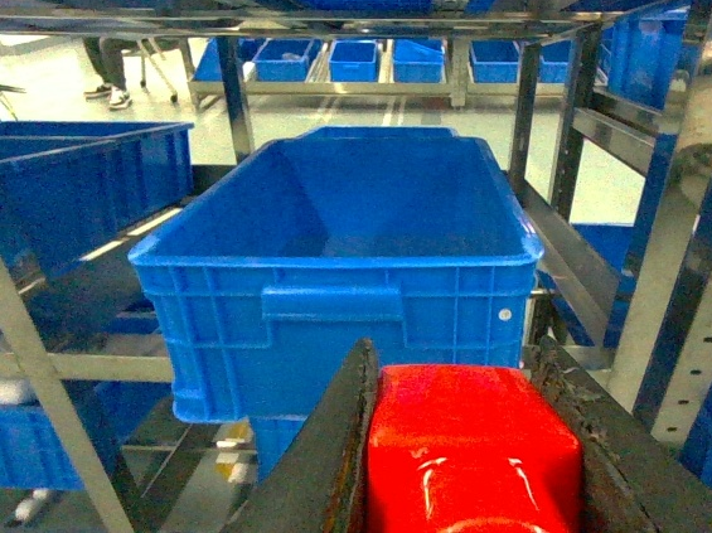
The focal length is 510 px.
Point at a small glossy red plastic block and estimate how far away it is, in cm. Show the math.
Location: (471, 454)
Endpoints: (368, 449), (580, 449)
Size in pixels = 580 - 368 = 212 px
Actual size: about 2.9 cm
Depth = focal length * actual size / size in pixels = 510 * 2.9 / 212 = 7.0 cm
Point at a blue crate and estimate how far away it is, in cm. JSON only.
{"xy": [401, 243], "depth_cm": 79.9}
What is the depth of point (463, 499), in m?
0.064
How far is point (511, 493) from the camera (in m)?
0.066
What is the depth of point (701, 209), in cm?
46.7
